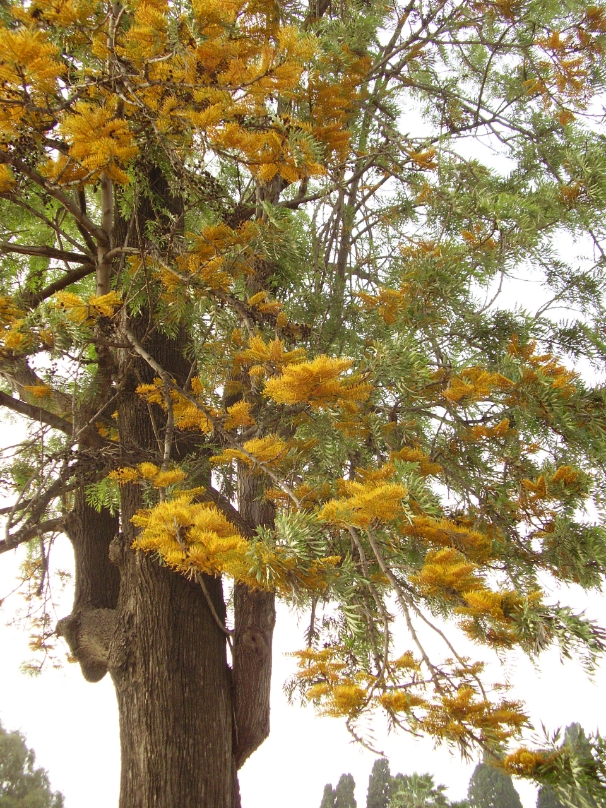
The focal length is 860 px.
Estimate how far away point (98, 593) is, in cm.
460.4
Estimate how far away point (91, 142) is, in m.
3.376
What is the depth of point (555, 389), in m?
3.343
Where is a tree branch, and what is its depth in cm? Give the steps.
Location: (60, 283)
Edges: (28, 303), (94, 264)
Span in the image = sqrt((94 - 28)^2 + (303 - 264)^2) = 77 px
Actual span ≈ 42.0 cm
Depth = focal length * actual span / span in the image = 860 * 42.0 / 77 = 469.1 cm
